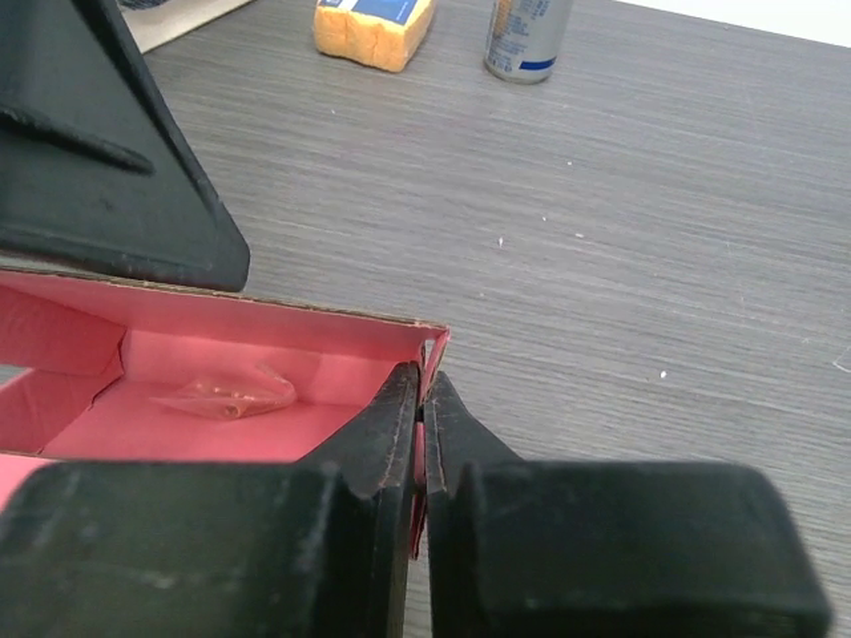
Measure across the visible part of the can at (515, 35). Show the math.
Physical span ≈ 5.0 cm
Edge pixels: (490, 31), (560, 44)
Span in pixels = √((560 − 490)² + (44 − 31)²) = 71 px
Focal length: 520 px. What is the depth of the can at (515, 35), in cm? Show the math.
Distance from the camera = focal length × physical span / span in pixels = 520 × 5.0 / 71 = 36.6 cm
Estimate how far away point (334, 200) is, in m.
0.285
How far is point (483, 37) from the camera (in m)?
0.412
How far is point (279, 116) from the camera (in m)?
0.324
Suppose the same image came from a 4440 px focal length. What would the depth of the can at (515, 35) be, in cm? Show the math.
Distance from the camera = focal length × physical span / span in pixels = 4440 × 5.0 / 71 = 312.7 cm
